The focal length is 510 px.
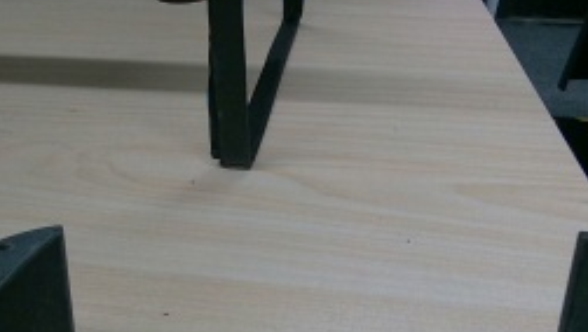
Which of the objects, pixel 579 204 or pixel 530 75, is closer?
pixel 579 204

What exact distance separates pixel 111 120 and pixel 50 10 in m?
0.212

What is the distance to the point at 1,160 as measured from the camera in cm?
23.1

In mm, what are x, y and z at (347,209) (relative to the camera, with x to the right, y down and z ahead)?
(21, 18, 205)

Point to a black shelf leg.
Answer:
(240,71)

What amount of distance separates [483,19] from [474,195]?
23.2 centimetres

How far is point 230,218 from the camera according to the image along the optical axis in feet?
0.651

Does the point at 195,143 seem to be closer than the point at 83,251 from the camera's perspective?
No

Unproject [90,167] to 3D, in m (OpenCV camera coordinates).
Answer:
(-0.093, 0.001, 0.227)

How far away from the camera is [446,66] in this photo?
325 mm

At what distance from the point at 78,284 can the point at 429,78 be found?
0.230 metres

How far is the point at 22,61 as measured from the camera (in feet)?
1.076

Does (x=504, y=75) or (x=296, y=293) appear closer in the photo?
(x=296, y=293)

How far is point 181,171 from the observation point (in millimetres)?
225

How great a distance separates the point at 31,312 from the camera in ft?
0.249

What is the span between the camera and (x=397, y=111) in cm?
27.6

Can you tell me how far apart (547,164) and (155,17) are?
30.0 cm

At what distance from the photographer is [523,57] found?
76.63 inches
